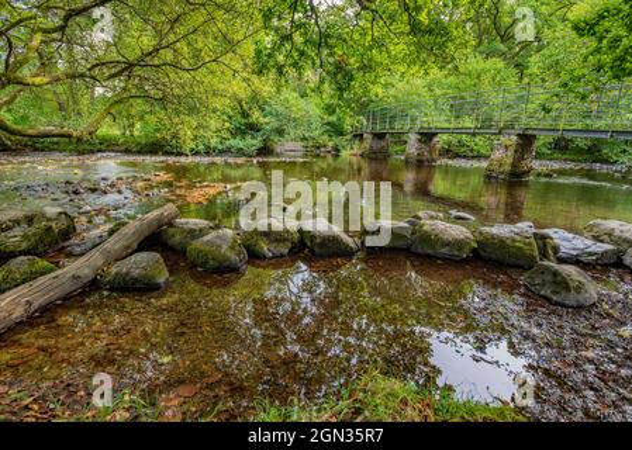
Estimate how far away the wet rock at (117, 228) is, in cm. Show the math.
Edge pixels: (107, 234), (128, 220)
Physical size ≈ 36.5 cm
Apparent size = √((128 − 107)² + (234 − 220)²) = 25 px
Focal length ≈ 320 px
Depth = focal length × physical size / apparent size = 320 × 36.5 / 25 = 467.2 cm
